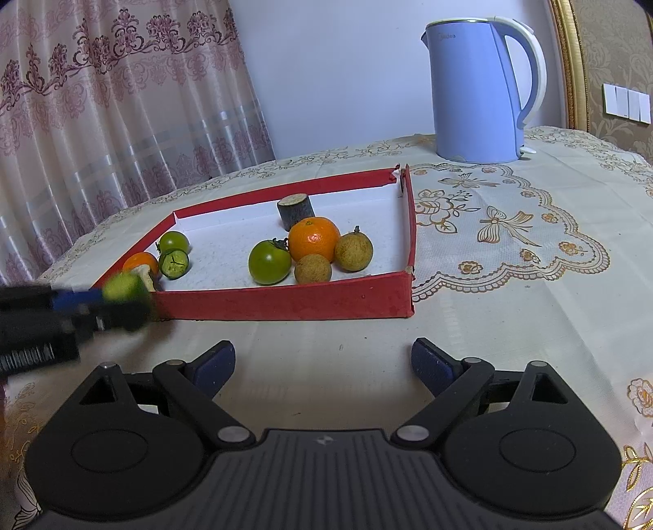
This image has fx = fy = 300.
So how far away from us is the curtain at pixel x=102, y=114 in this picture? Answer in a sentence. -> Along the camera's viewing axis, the curtain at pixel x=102, y=114 is 0.695 metres out.
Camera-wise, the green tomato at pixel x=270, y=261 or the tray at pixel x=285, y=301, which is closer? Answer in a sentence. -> Of the green tomato at pixel x=270, y=261 and the tray at pixel x=285, y=301, the shallower in depth is the tray.
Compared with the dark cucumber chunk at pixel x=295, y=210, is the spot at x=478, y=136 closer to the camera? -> No.
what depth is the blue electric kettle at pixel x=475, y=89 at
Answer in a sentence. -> The range from the camera to the blue electric kettle at pixel x=475, y=89 is 0.330 metres.
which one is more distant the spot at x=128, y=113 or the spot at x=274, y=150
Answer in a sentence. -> Of the spot at x=128, y=113 and the spot at x=274, y=150, the one farther from the camera is the spot at x=274, y=150.
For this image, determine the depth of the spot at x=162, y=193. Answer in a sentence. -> In camera coordinates, the spot at x=162, y=193 has a depth of 0.965 metres.
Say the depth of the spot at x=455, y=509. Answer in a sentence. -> The distance from the camera to the spot at x=455, y=509 is 0.034 metres.
